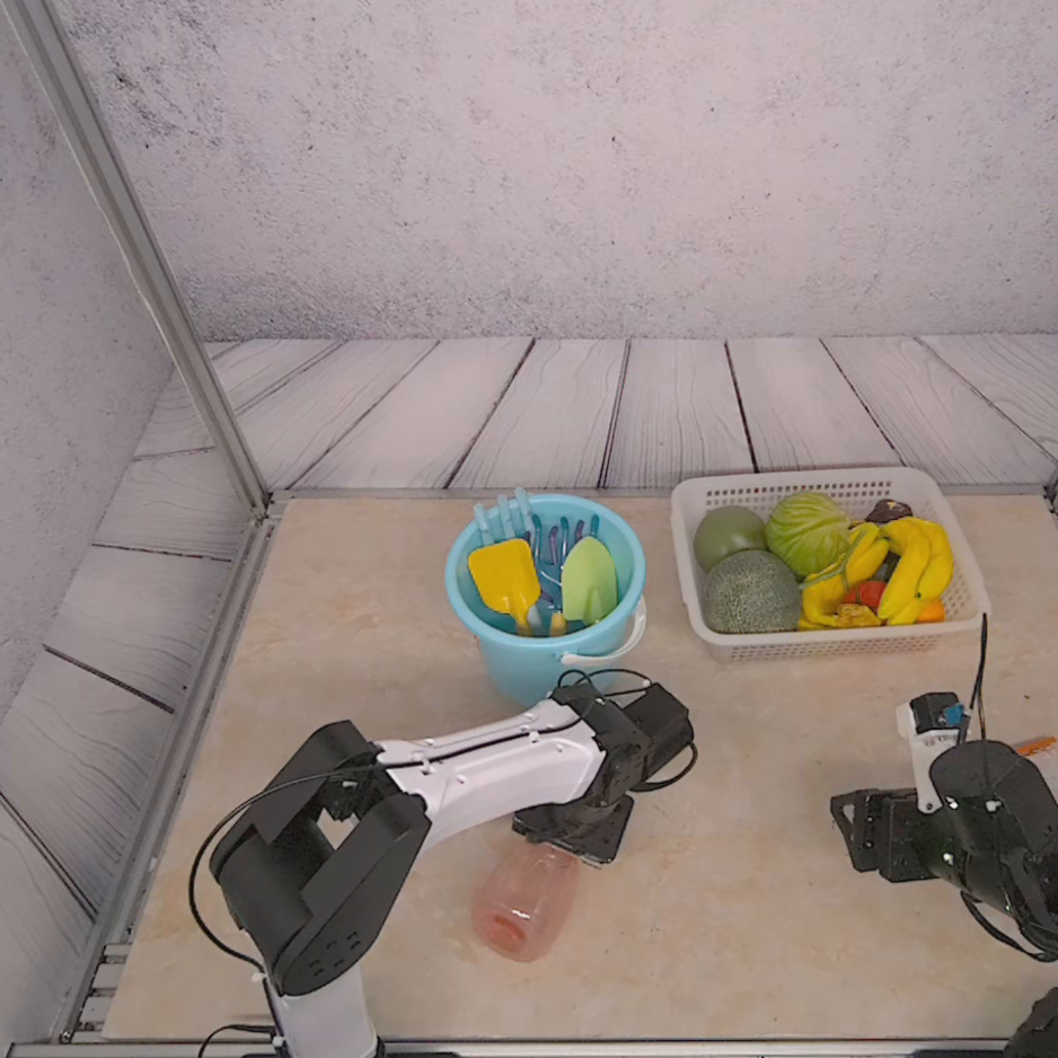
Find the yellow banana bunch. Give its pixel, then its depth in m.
(923, 570), 0.988 m
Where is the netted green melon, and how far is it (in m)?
(746, 590), 0.973 m
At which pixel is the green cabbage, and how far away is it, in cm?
(808, 532), 100.7 cm
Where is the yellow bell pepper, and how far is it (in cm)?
(822, 596), 104.4 cm
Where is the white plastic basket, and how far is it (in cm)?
(922, 490), 110.4 cm
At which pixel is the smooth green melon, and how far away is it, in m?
(722, 530), 1.090 m
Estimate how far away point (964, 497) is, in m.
1.250
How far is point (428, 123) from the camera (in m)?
0.889
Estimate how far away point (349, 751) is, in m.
0.497
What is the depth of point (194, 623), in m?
1.103
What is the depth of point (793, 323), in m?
1.065
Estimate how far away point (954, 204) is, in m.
0.950
